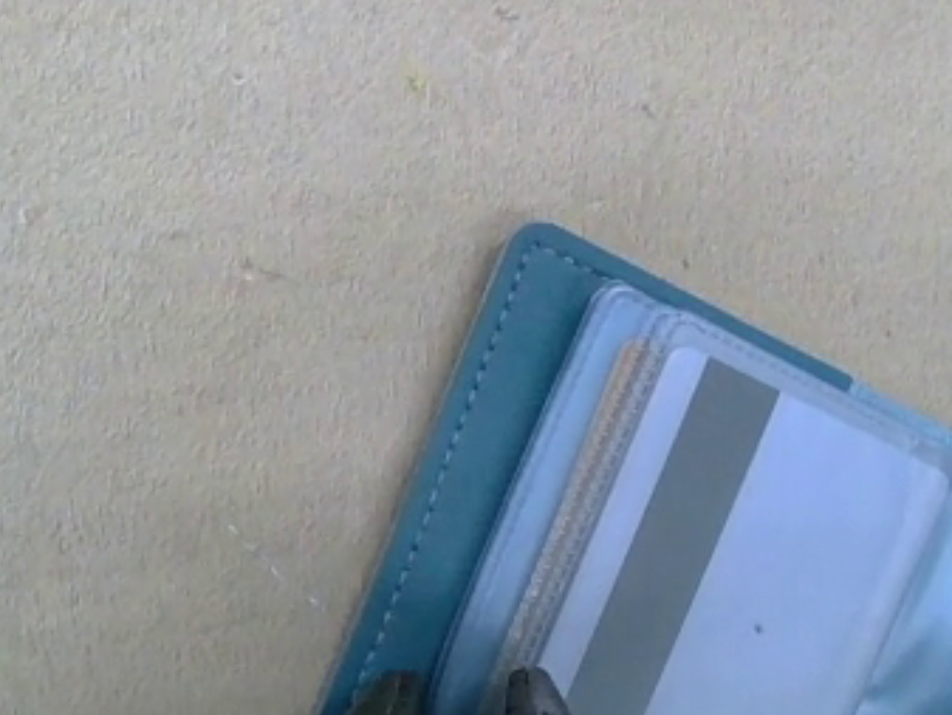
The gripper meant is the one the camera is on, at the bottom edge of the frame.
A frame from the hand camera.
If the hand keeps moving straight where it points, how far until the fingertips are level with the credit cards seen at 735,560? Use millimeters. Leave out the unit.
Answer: 22
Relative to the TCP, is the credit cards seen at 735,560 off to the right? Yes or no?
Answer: Yes.
